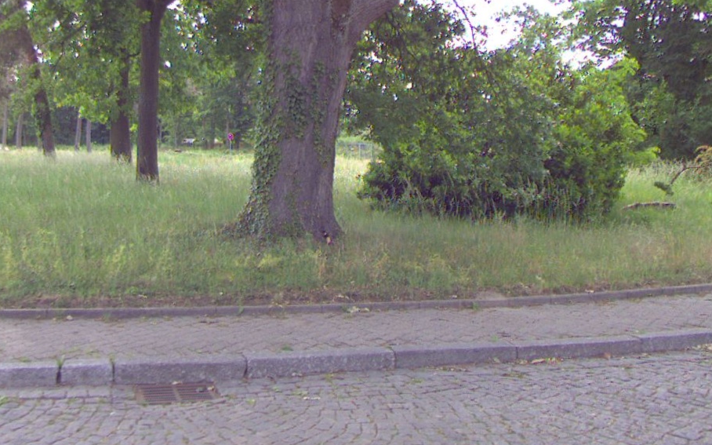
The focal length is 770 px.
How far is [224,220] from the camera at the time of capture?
1067 centimetres

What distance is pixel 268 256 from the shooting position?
8.78 meters

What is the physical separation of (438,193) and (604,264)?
6.50m

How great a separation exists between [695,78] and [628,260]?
28.3 m

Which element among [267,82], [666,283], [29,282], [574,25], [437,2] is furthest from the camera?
[574,25]

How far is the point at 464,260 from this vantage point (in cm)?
936

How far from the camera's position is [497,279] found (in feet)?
28.2

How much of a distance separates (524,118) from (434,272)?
4.24m

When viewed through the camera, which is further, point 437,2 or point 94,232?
point 437,2

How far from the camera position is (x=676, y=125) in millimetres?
32618

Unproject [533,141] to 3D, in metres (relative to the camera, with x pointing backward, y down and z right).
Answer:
(-12.85, -1.25, 2.73)

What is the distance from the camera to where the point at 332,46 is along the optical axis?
984 cm

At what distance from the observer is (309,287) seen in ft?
25.4

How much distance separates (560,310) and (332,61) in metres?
4.06

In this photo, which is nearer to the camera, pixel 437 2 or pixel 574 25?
pixel 437 2

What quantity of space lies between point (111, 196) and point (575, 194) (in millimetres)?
9313

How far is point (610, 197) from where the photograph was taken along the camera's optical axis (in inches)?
697

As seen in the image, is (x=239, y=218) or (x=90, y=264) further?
(x=239, y=218)

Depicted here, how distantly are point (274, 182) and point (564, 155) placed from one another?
24.6 feet

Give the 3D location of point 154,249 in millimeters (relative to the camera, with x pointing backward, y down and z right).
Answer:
(-8369, 306, -2229)

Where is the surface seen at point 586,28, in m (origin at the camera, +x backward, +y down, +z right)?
(-42.88, -9.87, 11.86)

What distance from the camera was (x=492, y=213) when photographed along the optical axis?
15832mm

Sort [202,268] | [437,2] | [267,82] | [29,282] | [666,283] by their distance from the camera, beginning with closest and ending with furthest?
1. [29,282]
2. [202,268]
3. [666,283]
4. [267,82]
5. [437,2]
